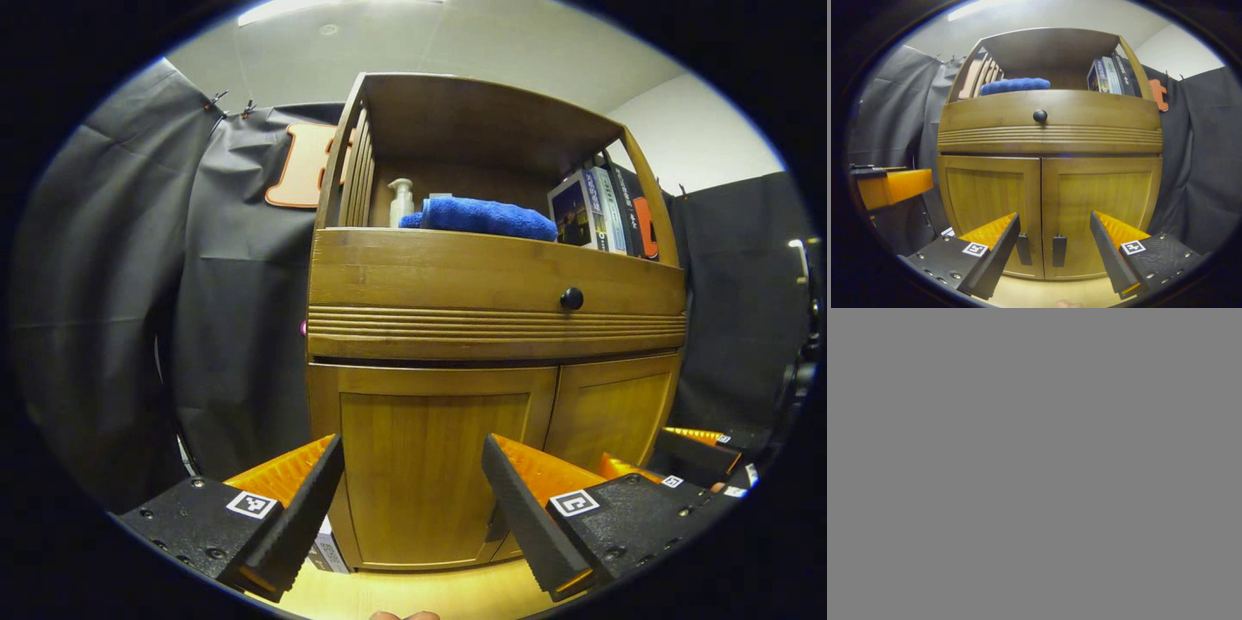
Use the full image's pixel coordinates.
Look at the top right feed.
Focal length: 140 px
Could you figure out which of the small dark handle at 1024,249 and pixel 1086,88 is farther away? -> Pixel 1086,88
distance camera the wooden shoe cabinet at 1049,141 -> 0.238 metres
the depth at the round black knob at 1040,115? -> 0.228 metres
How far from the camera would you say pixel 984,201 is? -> 0.255 metres
